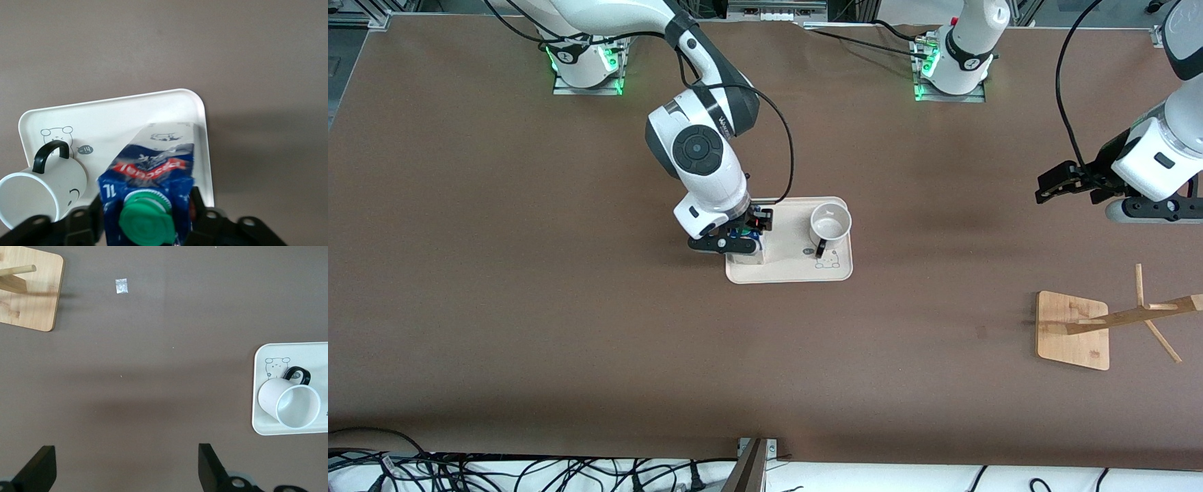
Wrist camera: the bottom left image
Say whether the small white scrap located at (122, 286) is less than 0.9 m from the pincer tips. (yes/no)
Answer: yes
